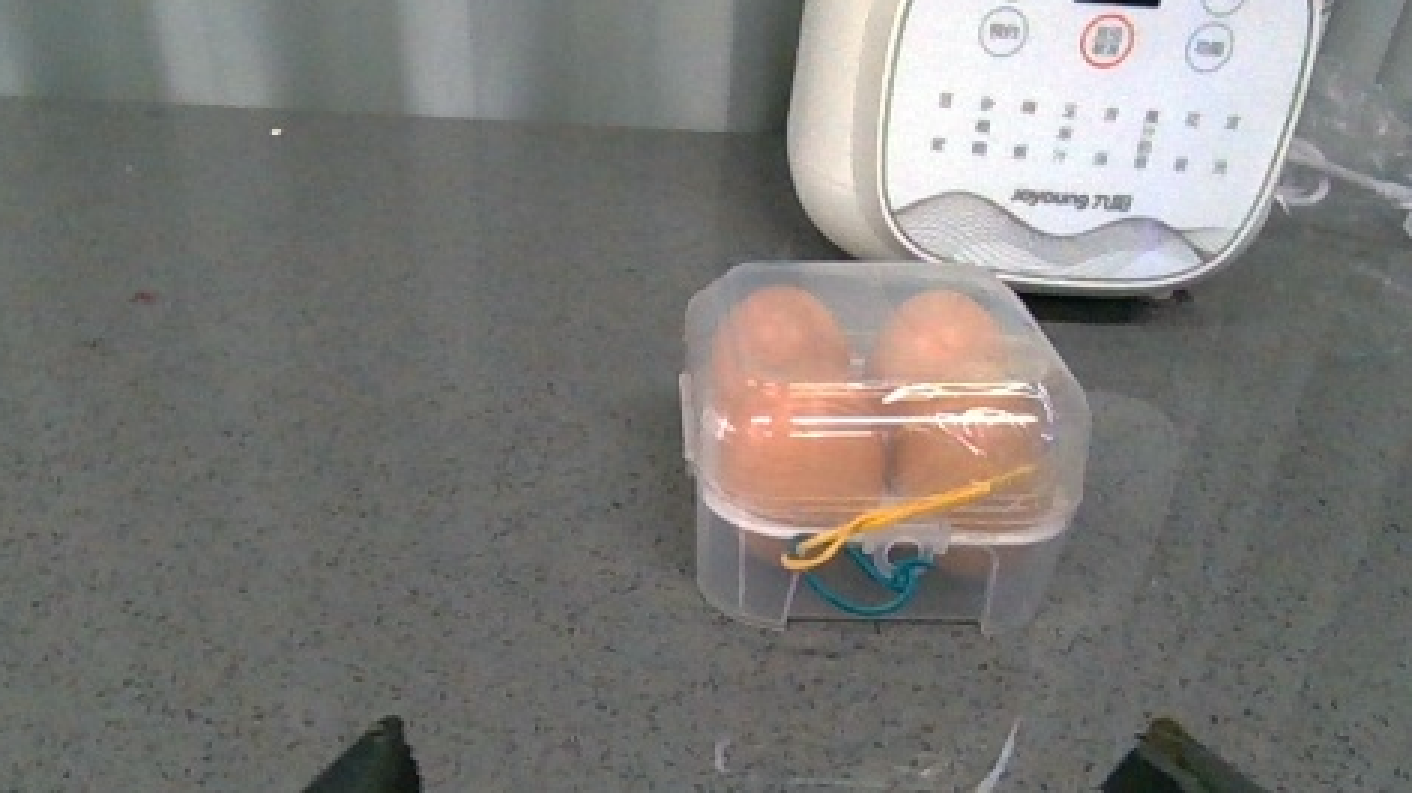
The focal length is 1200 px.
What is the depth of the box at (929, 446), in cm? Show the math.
Physical size ≈ 10.0 cm
Endpoints: (685, 443), (1083, 449)
Apparent size = √((1083 - 685)² + (449 - 443)²) = 398 px
Distance from the camera = focal length · physical size / apparent size = 1200 · 10.0 / 398 = 30.2 cm
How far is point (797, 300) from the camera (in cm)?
34.2
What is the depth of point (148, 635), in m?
0.30
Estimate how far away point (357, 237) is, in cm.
55.0
